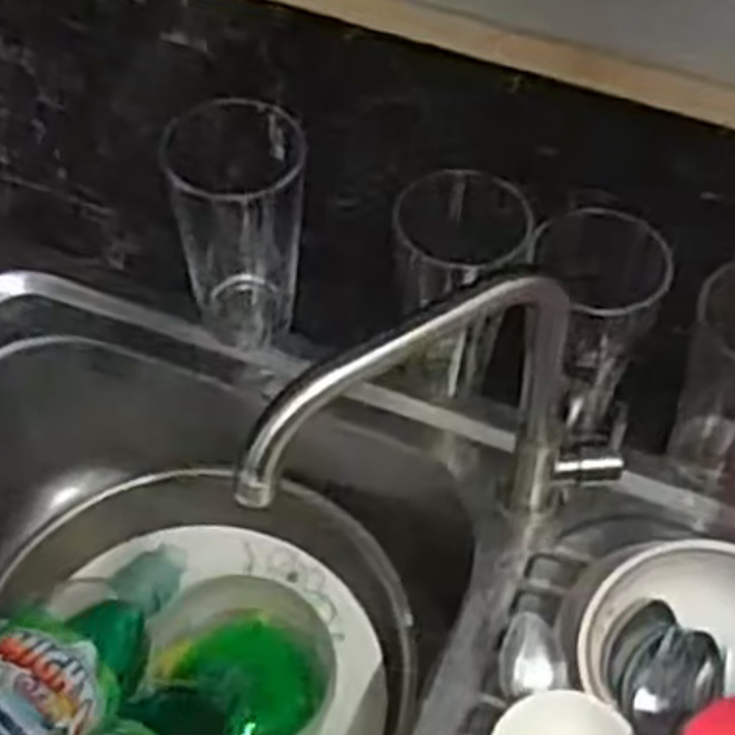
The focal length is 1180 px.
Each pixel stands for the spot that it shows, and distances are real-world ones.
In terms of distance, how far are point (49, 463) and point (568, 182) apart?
1.486 feet

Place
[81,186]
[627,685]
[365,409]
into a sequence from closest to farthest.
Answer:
[627,685] → [365,409] → [81,186]

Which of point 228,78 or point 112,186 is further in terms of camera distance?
point 112,186

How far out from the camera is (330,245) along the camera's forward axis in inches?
31.15

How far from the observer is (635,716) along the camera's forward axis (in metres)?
0.641

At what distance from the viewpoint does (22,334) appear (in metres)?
0.847

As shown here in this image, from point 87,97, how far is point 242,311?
17.8 cm

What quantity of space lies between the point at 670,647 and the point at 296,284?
34.4 centimetres

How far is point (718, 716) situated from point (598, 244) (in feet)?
0.914

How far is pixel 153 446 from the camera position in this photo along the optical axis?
36.82 inches

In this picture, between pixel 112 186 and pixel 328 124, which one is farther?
pixel 112 186

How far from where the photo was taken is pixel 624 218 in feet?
2.279

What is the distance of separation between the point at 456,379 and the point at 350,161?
0.152 meters

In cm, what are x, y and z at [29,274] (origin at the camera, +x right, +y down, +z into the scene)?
(-23.7, -6.3, 84.7)

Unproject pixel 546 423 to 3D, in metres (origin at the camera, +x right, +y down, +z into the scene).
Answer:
(0.102, 0.033, 0.674)

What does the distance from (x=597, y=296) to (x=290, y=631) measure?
11.02 inches

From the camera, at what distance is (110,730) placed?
573mm

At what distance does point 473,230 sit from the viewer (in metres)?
0.730

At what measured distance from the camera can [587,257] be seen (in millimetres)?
711

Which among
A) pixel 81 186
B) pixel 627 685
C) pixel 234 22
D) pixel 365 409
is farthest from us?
pixel 81 186

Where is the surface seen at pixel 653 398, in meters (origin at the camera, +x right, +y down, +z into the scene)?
(0.178, 0.020, 0.740)

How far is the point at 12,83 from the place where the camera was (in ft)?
2.799

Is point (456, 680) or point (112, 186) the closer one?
point (456, 680)
